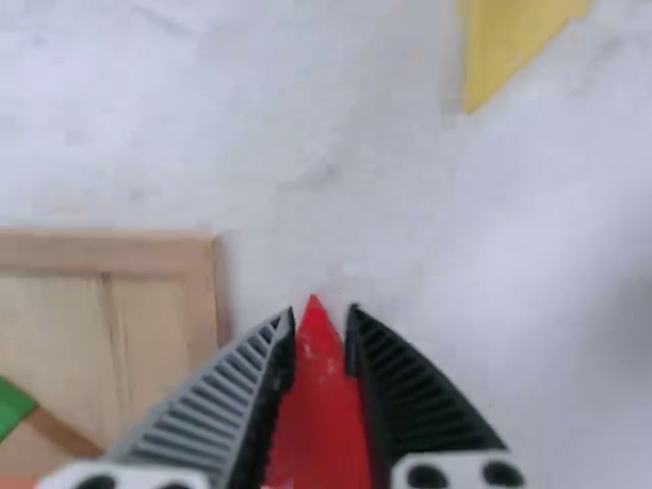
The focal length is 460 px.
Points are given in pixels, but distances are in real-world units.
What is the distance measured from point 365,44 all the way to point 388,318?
0.238 ft

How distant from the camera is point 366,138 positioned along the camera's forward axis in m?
0.116

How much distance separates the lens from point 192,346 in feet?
0.449

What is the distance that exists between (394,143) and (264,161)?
34 millimetres

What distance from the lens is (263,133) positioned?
0.382ft

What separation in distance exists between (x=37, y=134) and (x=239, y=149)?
0.174 ft

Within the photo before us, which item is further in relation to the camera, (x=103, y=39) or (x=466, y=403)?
(x=103, y=39)

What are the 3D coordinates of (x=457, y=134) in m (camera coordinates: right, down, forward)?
(0.033, -0.028, 0.114)

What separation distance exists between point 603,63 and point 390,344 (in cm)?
8.2

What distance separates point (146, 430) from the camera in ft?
0.274

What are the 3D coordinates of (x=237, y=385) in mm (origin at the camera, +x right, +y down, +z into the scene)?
(-18, 29, 95)

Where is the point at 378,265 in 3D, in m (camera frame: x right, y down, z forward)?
(0.015, 0.005, 0.127)

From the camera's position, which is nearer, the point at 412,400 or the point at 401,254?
the point at 412,400

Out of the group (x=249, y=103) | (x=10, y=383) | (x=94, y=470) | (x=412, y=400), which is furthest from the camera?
(x=10, y=383)

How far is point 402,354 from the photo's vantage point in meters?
0.106

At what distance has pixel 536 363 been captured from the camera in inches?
5.28

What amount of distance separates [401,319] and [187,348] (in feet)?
0.209

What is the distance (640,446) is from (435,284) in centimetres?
8.5

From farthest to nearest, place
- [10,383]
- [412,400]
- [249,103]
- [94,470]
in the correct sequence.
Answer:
1. [10,383]
2. [249,103]
3. [412,400]
4. [94,470]

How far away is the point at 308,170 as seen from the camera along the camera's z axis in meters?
0.119

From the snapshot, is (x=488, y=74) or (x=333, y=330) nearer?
(x=488, y=74)

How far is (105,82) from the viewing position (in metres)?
0.114

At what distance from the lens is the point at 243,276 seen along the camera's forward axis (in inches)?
5.12
